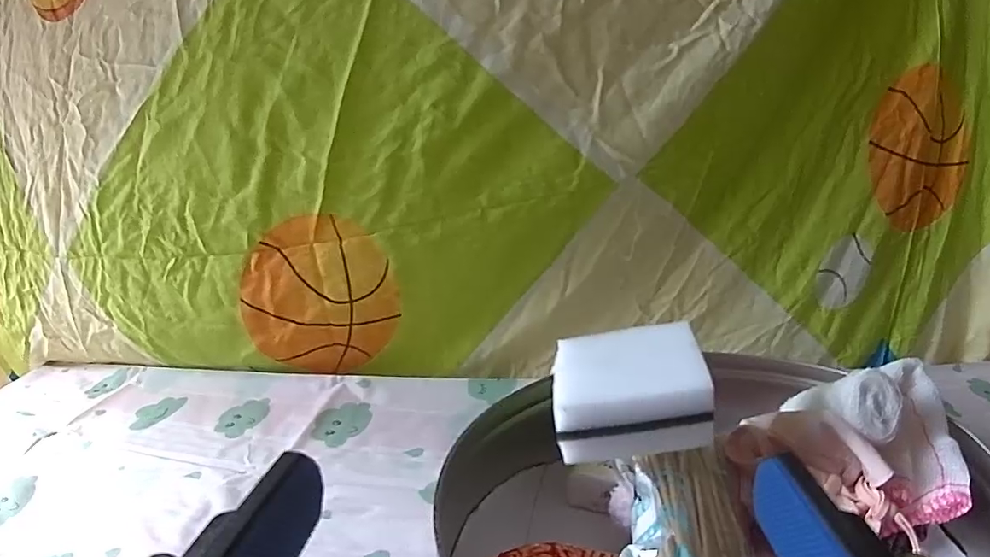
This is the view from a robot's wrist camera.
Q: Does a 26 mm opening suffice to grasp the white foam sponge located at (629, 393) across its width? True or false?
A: False
